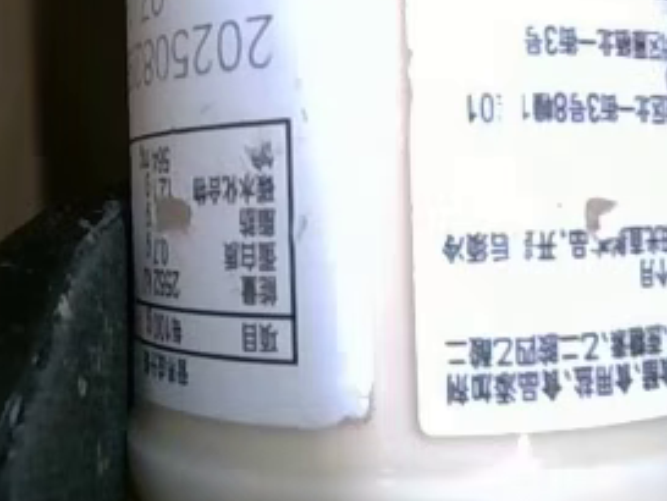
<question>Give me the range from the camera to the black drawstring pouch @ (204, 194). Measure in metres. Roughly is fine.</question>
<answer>no black drawstring pouch in this image</answer>
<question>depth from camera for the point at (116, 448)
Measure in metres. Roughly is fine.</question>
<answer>approx. 0.08 meters</answer>
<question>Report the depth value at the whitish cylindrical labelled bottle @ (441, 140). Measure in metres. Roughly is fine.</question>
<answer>approx. 0.07 meters</answer>
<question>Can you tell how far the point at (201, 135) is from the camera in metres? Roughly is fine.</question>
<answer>approx. 0.08 meters</answer>
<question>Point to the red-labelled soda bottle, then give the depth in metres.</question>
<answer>not visible</answer>
